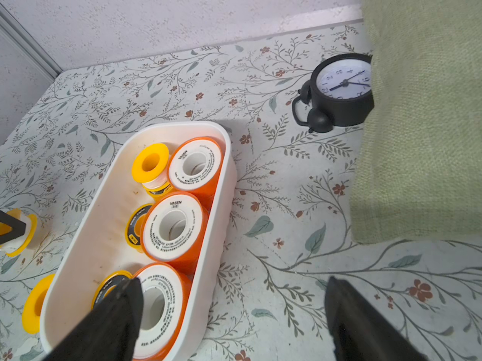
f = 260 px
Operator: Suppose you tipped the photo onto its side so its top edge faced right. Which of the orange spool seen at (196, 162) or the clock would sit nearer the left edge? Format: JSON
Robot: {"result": "the orange spool"}
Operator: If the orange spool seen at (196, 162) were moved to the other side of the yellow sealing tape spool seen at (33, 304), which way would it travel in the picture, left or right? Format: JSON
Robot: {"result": "left"}
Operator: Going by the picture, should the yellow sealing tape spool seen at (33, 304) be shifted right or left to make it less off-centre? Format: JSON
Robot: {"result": "right"}
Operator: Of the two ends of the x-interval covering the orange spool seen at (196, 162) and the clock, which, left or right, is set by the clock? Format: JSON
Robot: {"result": "right"}
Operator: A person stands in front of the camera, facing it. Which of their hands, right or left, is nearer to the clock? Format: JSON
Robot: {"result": "left"}
